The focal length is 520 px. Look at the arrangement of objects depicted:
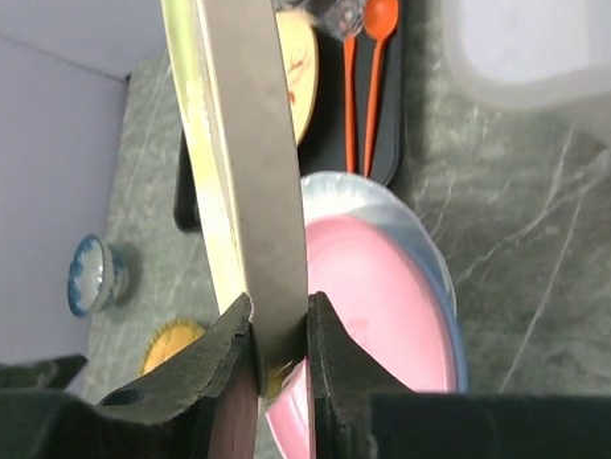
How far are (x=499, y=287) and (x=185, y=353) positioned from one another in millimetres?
317

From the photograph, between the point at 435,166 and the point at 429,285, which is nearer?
the point at 429,285

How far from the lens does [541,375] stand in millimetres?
337

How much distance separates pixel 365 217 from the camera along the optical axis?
1.207 feet

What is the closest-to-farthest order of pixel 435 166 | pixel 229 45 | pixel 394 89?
1. pixel 229 45
2. pixel 435 166
3. pixel 394 89

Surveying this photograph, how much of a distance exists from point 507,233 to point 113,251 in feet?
1.802

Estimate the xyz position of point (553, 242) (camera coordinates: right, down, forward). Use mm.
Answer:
(166, 9, 347)

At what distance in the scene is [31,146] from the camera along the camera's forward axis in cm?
81.2

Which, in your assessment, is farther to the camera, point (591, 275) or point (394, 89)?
point (394, 89)

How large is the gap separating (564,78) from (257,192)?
0.145m

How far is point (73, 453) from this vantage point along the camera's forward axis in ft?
0.119

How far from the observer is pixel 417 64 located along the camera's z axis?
457 millimetres

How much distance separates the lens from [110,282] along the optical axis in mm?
711

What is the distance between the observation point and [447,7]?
0.237 metres

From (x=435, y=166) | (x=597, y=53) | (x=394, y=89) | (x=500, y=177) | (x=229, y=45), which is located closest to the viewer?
(x=229, y=45)

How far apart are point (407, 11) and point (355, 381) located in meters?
0.450

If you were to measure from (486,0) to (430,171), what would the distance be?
0.193 meters

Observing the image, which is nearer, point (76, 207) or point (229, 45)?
point (229, 45)

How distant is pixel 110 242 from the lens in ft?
2.710

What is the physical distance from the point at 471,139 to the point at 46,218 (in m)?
0.683

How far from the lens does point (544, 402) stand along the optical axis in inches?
1.34

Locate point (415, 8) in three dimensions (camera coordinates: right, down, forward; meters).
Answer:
(0.099, -0.199, 0.469)

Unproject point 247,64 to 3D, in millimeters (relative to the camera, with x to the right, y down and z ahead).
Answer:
(-12, -33, 105)
